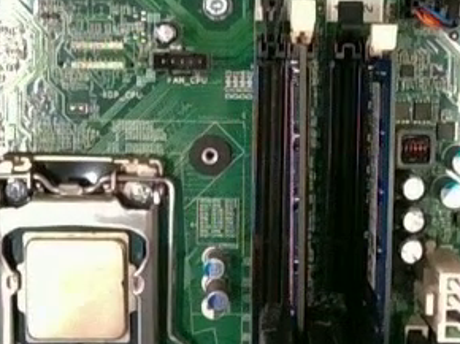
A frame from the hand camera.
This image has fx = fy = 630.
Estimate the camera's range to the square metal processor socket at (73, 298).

From the viewpoint of this photo, the square metal processor socket at (73, 298) is 7.1 in away.

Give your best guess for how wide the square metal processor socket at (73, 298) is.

The breadth of the square metal processor socket at (73, 298) is about 1.2 in.

